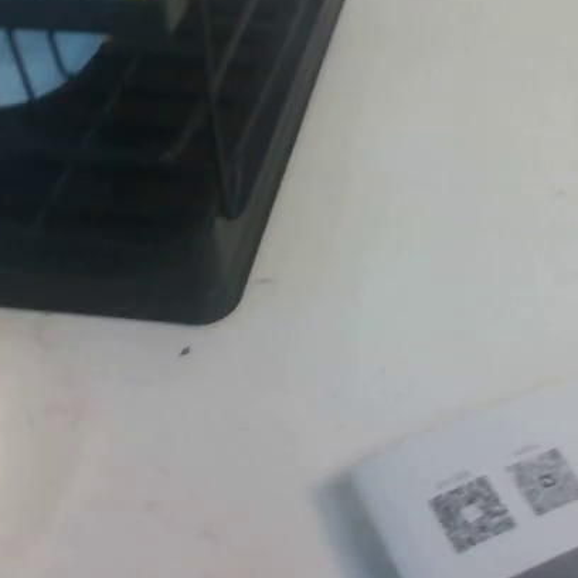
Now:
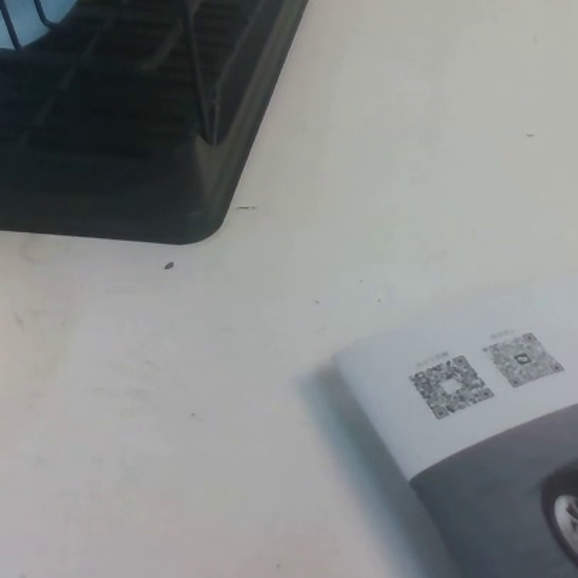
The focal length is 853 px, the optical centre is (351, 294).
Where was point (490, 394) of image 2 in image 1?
[513, 524]
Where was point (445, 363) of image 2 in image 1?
[466, 485]
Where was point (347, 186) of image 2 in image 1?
[368, 254]
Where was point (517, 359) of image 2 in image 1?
[542, 480]
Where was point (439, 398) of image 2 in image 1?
[460, 528]
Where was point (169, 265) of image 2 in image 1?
[185, 351]
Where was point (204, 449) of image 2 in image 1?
[218, 571]
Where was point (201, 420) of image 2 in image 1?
[215, 535]
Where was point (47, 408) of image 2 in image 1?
[60, 519]
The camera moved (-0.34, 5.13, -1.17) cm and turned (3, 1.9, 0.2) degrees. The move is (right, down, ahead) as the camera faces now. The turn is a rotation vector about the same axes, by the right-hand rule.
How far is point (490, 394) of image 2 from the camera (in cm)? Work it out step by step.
In image 1: (513, 524)
Lens distortion: small
Without the rotation = (513, 524) rotated by (-3, -1.9, -0.2) degrees = (487, 571)
Disparity in y = 571 - 394 = 177 px
Pixels from centre = 571 - 294 = 277 px
Depth = (focal length * move down - pixels from centre * move ahead) / disparity = (853 * 5.13 - 277 * (-1.17)) / 177 = (4375.89 - (-324.09)) / 177 = 4699.98 / 177 = 26.6 cm
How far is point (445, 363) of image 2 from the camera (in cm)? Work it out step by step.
In image 1: (466, 485)
Lens distortion: small
Without the rotation = (466, 485) rotated by (-3, -1.9, -0.2) degrees = (439, 531)
Disparity in y = 531 - 363 = 168 px
Pixels from centre = 531 - 294 = 237 px
Depth = (focal length * move down - pixels from centre * move ahead) / disparity = (853 * 5.13 - 237 * (-1.17)) / 168 = (4375.89 - (-277.29)) / 168 = 4653.18 / 168 = 27.7 cm
